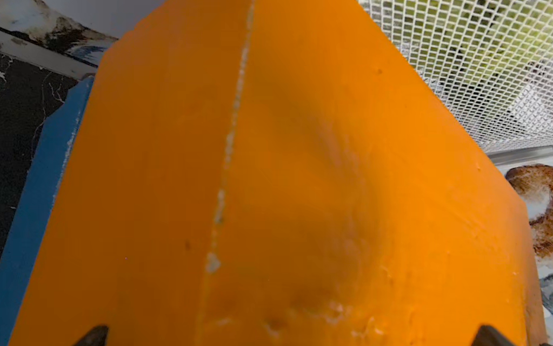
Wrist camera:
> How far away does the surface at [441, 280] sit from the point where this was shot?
The camera is 148 millimetres from the surface at [441, 280].
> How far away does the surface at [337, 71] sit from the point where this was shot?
The camera is 109 millimetres from the surface at [337, 71].
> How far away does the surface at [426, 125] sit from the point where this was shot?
The camera is 155 millimetres from the surface at [426, 125].
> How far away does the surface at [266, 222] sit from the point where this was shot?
The camera is 84 millimetres from the surface at [266, 222].
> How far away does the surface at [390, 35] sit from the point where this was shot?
The camera is 167 millimetres from the surface at [390, 35].
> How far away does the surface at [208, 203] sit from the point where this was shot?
The camera is 78 millimetres from the surface at [208, 203].
